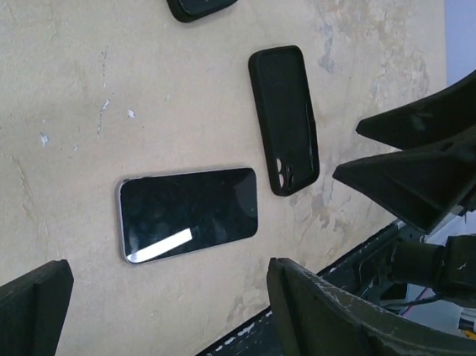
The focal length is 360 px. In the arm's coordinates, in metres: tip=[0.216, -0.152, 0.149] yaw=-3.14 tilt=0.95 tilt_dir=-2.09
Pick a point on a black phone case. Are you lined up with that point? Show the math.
Black phone case: pixel (277, 66)
Going straight down, the gripper lands at: (67, 230)
Offset right in the image ≈ 0.213 m
Offset up in the image ≈ 0.157 m
Image right, in the arm's axes = (cos(yaw), sin(yaw)) = (cos(-3.14), sin(-3.14)) = (-1.000, -0.002)
Image up, in the arm's axes = (-sin(yaw), cos(yaw)) = (0.002, -1.000)
Move = offset right · image right + offset up · image up = 0.213 · (-1.000, -0.002) + 0.157 · (0.002, -1.000) = (-0.213, -0.157) m
Target = tip + move = (0.216, -0.152) + (-0.213, -0.157) = (0.003, -0.309) m
Length of the move = √((-0.213)² + (-0.157)²) = 0.265 m
Lined up (within 0.02 m)? 0.265 ≥ 0.02, so no
